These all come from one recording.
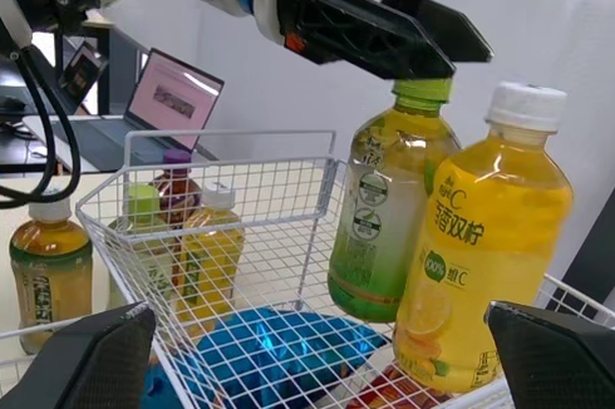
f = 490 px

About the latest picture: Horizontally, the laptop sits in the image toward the left.
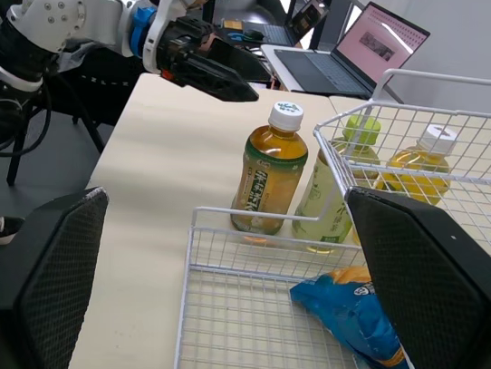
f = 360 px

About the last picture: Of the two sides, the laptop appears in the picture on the right.
